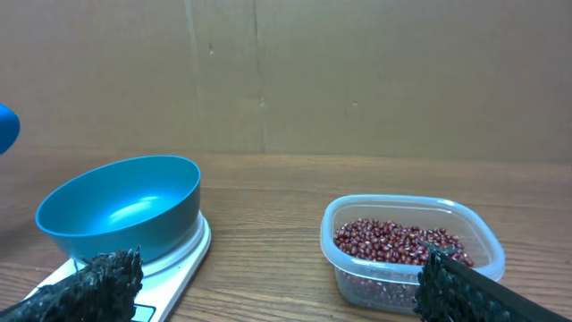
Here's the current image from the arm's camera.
With respect to the fingers, the white scale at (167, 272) is located on the left.
To line the gripper up with the blue bowl at (126, 207), it needs to move 21.5 cm to the left.
Projected onto the approach axis, the distance from the fingertips to the white scale comes to 16.3 cm.
